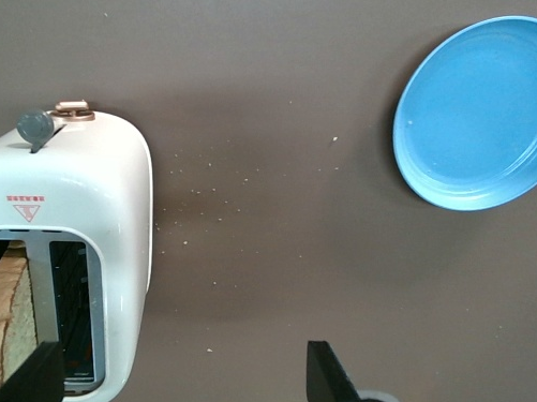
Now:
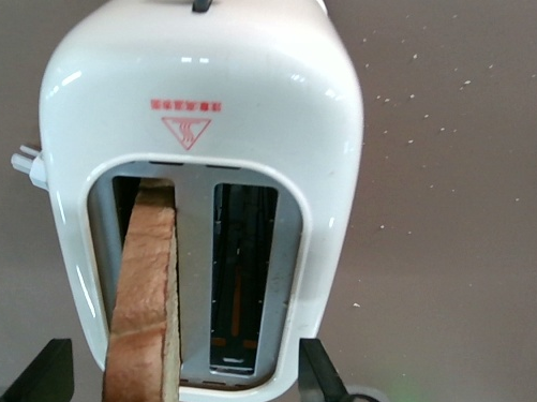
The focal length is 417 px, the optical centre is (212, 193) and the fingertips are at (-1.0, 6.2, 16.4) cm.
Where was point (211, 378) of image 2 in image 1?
[64, 388]
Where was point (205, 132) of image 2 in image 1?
[37, 212]
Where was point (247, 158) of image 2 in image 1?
[62, 225]
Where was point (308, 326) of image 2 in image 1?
[119, 334]
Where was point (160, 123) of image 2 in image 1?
[12, 208]
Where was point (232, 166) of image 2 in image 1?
[56, 230]
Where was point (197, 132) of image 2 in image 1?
[33, 212]
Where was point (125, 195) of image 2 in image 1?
out of view
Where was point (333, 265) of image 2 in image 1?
[132, 290]
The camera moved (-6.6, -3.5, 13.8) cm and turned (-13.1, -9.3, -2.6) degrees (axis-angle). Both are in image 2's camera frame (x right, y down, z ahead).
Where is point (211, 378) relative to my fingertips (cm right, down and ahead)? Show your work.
Same point in image 1: (64, 388)
Lens distortion: small
With the camera's turn undone = (64, 388) rotated by (13.1, 9.3, 2.6) degrees = (139, 271)
Parallax in y = 271 - 378 = -107 px
Pixels from centre = 271 - 193 = 78 px
Depth = (focal length × move down - pixels from centre × move ahead) / parallax = (417 × (-3.5) - 78 × 13.8) / (-107) = (-1459.5 - 1076.4) / (-107) = -2535.9 / (-107) = 23.7 cm
Right of the camera = (x - centre x) × depth / focal length = (211 - 212) × 23.7 / 417 = -0.1 cm
Down from the camera = (y - centre y) × depth / focal length = (378 - 193) × 23.7 / 417 = 10.5 cm
From the fingertips = (right, down, depth) - fingertips = (-0.1, 10.5, 23.7) - (-1.0, 6.2, 16.4) = (0.9, 4.3, 7.3) cm
Is that point where the fingertips would close? no
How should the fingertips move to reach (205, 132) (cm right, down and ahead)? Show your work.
Same point in image 1: (37, 212)
Lens distortion: small
With the camera's turn undone = (37, 212) rotated by (13.1, 9.3, 2.6) degrees = (112, 111)
Parallax in x = 112 - 205 = -93 px
Pixels from centre = 112 - 212 = -100 px
Depth = (focal length × move right - pixels from centre × move ahead) / parallax = (417 × (-6.6) - (-100) × 13.8) / (-93) = (-2752.2 - (-1380)) / (-93) = -1372.2 / (-93) = 14.8 cm
Right of the camera = (x - centre x) × depth / focal length = (205 - 212) × 14.8 / 417 = -0.2 cm
Down from the camera = (y - centre y) × depth / focal length = (132 - 193) × 14.8 / 417 = -2.2 cm
From the fingertips = (right, down, depth) - fingertips = (-0.2, -2.2, 14.8) - (-1.0, 6.2, 16.4) = (0.8, -8.4, -1.6) cm
Is that point where the fingertips would close? no
